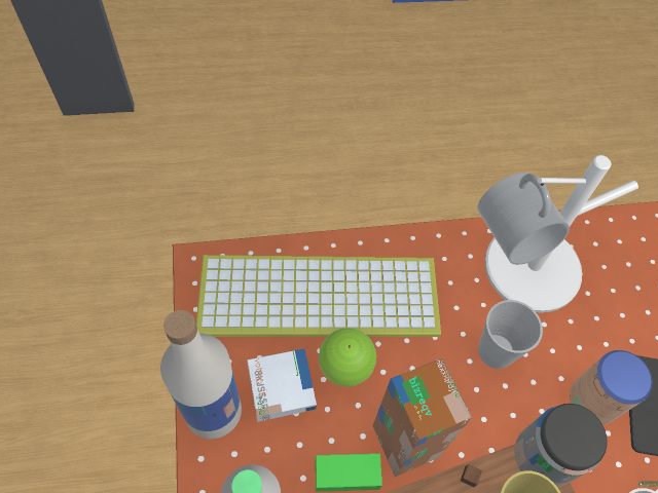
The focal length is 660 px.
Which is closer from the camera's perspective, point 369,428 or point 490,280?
point 369,428

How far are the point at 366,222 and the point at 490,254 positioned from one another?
3.614 ft

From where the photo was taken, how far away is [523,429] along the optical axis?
2.993 feet

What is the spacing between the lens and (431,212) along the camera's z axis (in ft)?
7.075

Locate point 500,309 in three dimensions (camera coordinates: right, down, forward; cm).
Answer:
(24.2, 8.9, 91.6)

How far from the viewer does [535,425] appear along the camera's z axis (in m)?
0.822

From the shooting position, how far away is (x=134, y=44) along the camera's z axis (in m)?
2.469

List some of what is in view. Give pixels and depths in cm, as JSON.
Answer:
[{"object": "phone", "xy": [657, 414], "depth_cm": 92.2}, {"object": "jar", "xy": [561, 444], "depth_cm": 78.3}, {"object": "bottle", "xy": [199, 378], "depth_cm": 71.6}, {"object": "box", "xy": [348, 472], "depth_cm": 84.7}]

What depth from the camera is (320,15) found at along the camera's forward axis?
2.596 metres

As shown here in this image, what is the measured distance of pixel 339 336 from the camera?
89.7cm

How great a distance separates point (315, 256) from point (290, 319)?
12.3cm

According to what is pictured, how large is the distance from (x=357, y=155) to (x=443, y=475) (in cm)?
151.7

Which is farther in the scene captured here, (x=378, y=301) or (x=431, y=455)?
(x=378, y=301)

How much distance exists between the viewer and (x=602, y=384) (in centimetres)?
83.7

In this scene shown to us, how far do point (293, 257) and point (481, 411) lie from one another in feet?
1.184

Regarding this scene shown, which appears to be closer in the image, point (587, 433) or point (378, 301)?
point (587, 433)

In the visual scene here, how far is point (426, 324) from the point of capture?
96.9 cm

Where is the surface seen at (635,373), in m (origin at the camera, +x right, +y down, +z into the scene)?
(0.403, 0.167, 0.844)
